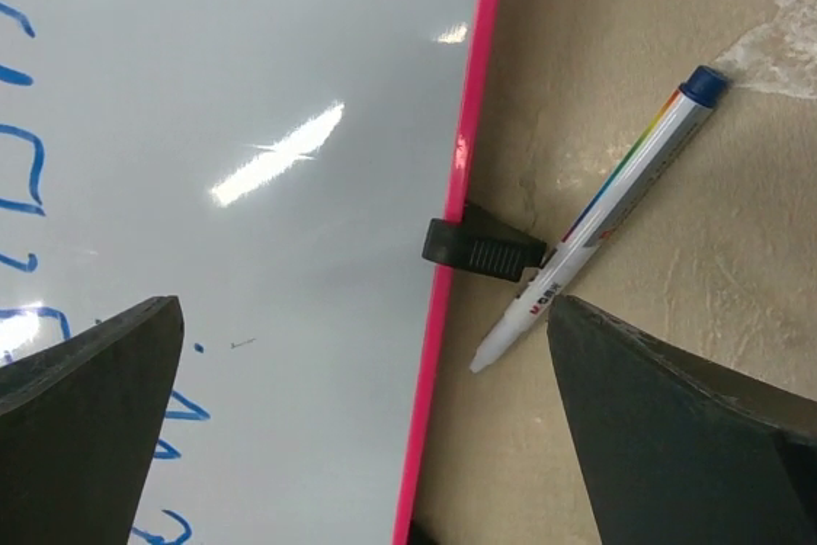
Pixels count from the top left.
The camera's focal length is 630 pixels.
### Do you know how far the fingertips are from the whiteboard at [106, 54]? Tell me briefly.
About 12.1 centimeters from the whiteboard.

### You're trying to reach the marker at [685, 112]. Move left or right? Tell me briefly.
Right!

### Report the distance the marker lies ahead of the fingertips along the gripper's heading. Tell me briefly.
4.8 centimeters ahead.

